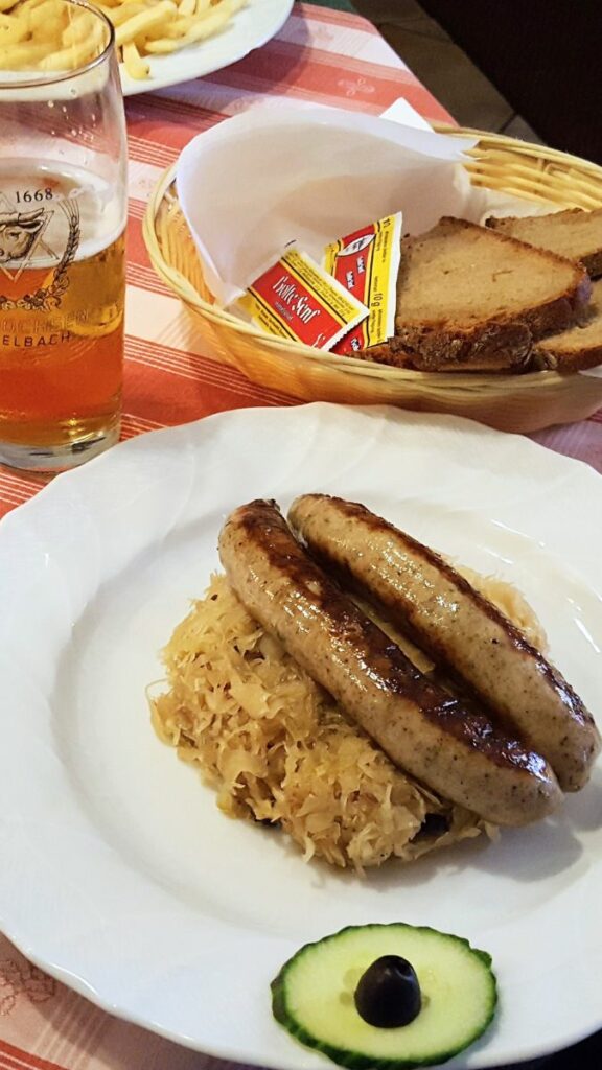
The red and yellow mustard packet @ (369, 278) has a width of 3.7 cm.
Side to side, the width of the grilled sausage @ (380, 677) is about 3.0 cm.
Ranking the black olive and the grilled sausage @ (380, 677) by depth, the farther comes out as the grilled sausage.
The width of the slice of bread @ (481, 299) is 9.7 cm.
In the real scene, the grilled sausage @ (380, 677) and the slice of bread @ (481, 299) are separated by 28.6 cm, point to point.
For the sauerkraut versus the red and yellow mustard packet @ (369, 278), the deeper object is the red and yellow mustard packet.
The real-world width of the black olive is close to 2.1 cm.
